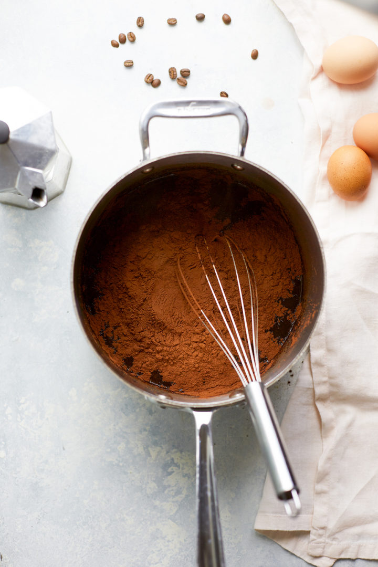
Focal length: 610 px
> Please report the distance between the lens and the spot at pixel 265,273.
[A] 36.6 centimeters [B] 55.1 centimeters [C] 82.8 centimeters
B
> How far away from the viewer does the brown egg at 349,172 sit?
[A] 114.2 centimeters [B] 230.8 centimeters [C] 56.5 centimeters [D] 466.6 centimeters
C
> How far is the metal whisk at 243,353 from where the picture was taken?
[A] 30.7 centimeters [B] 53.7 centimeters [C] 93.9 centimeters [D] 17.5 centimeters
B
